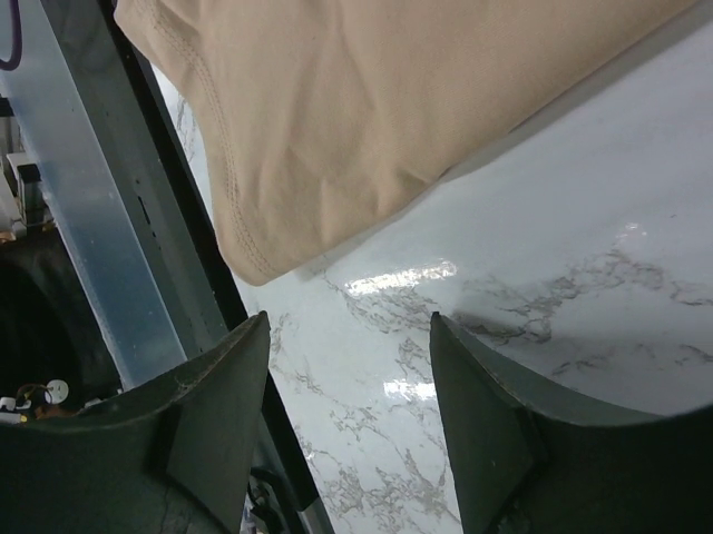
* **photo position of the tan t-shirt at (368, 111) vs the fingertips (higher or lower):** higher
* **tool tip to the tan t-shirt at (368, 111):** 7.2 cm
